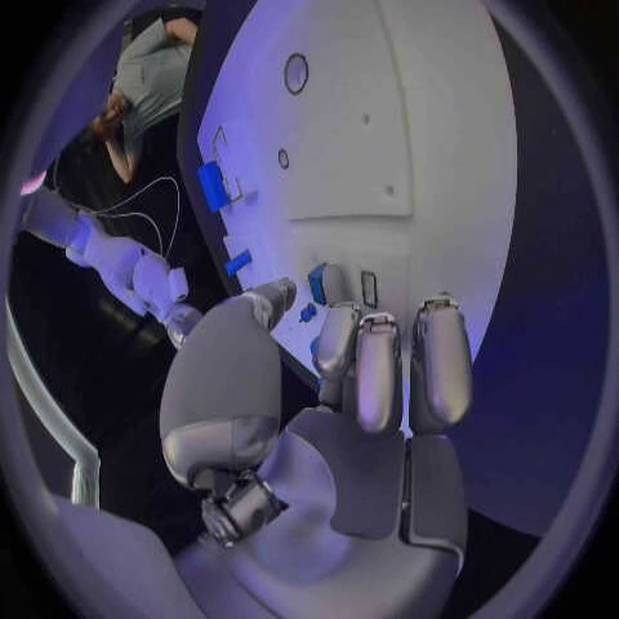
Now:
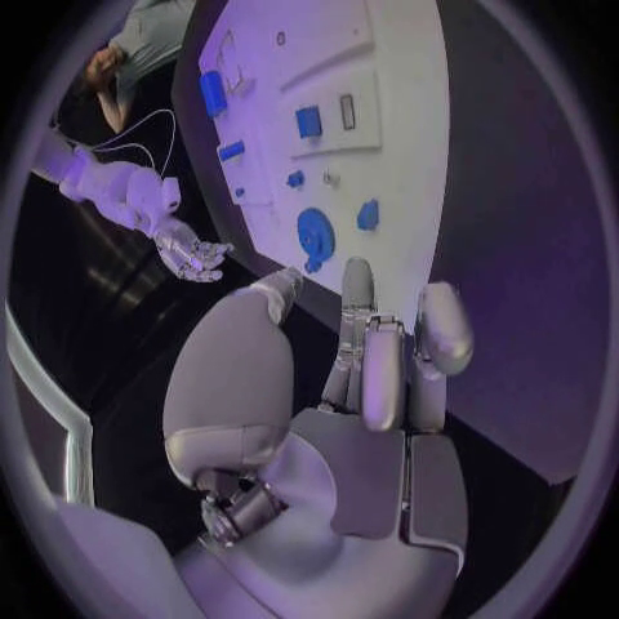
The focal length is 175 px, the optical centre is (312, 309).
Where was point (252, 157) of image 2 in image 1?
[260, 267]
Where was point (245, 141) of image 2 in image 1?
[252, 252]
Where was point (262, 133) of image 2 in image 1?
[270, 252]
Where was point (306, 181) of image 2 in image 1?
[320, 314]
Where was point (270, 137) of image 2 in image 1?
[279, 260]
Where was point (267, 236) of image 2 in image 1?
[280, 330]
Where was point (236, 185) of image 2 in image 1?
[246, 281]
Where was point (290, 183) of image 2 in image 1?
[304, 318]
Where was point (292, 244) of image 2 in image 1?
[305, 350]
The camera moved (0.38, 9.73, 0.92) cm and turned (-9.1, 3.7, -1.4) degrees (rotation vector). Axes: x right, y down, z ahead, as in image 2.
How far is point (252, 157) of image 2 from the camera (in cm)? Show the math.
Match in image 1: (260, 267)
Lens distortion: too large to triangulate
Estimated depth ≈ 21.7 cm
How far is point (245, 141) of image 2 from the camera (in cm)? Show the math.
Match in image 1: (252, 252)
Lens distortion: too large to triangulate
Estimated depth ≈ 20.2 cm
